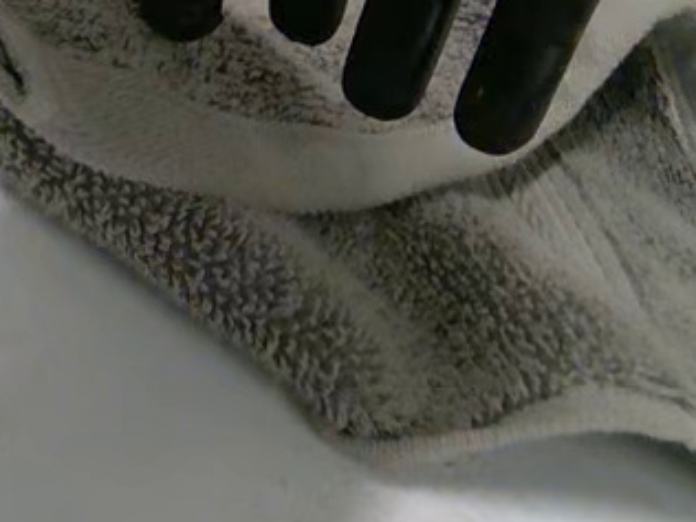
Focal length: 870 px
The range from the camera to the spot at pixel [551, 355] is 16.5 centimeters.
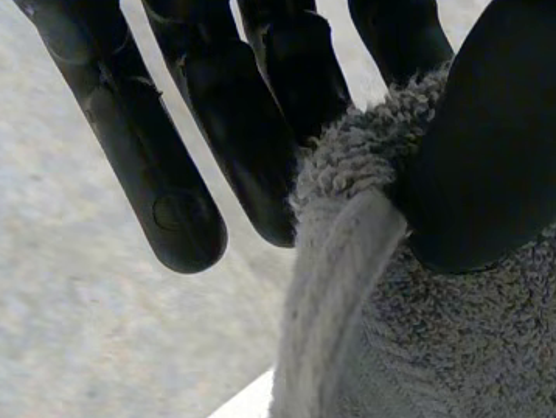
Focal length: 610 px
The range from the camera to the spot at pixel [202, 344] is 70.7 centimeters.
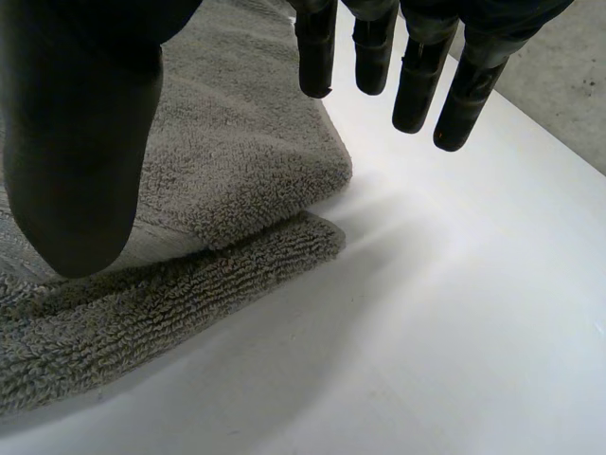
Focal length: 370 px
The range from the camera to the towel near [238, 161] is 19.8 centimeters.
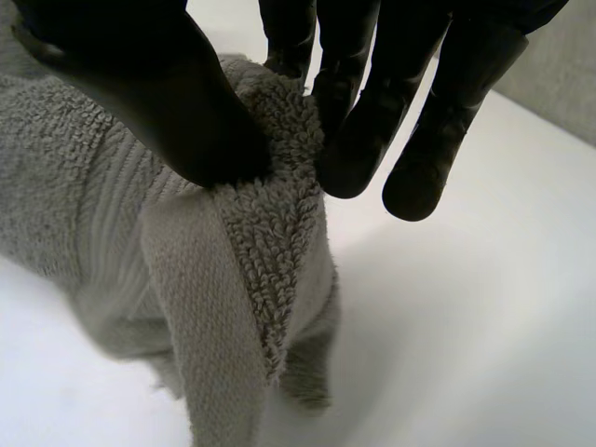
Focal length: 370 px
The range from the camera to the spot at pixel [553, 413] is 24.3 centimeters.
